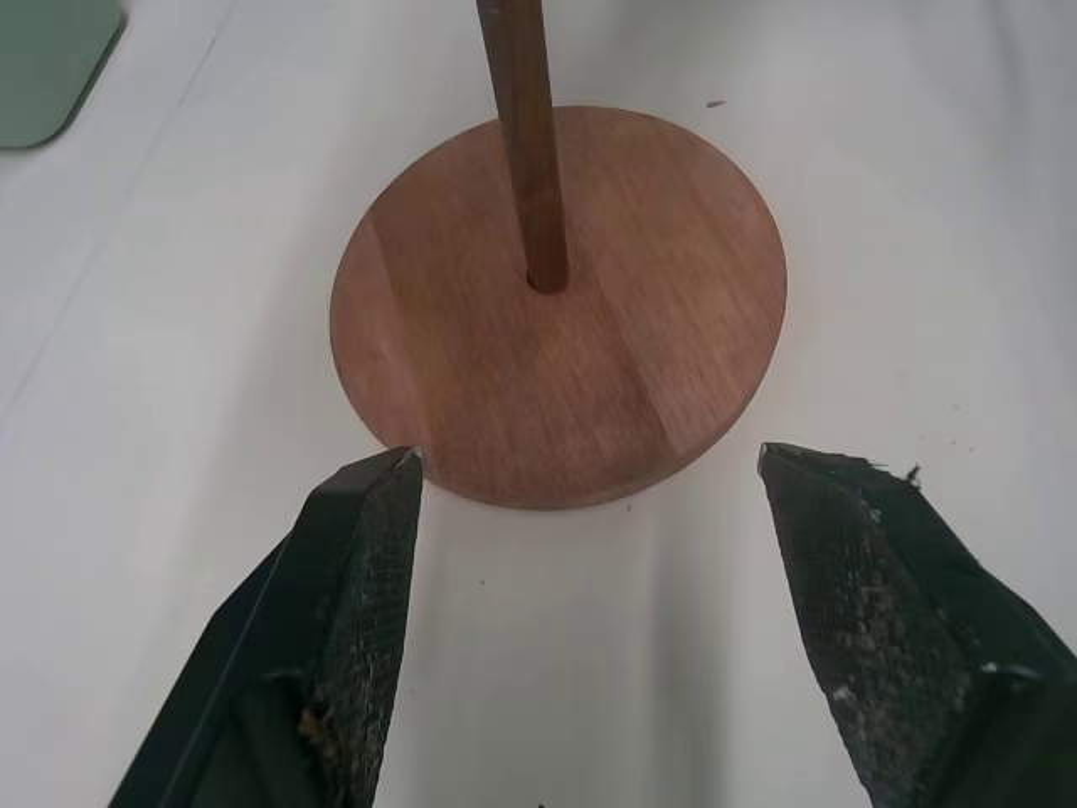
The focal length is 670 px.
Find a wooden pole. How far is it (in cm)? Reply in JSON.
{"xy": [514, 34], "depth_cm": 12.1}
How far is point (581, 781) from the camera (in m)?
0.15
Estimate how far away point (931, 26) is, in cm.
22.5
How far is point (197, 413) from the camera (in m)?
0.21
